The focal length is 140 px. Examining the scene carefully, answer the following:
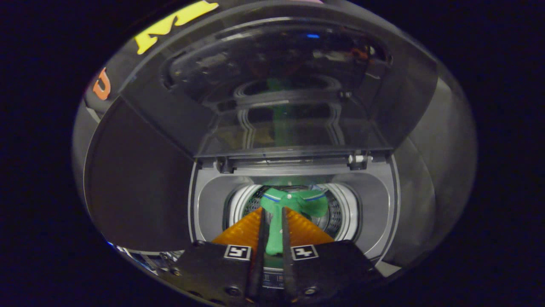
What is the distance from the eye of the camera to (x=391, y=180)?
0.143 meters

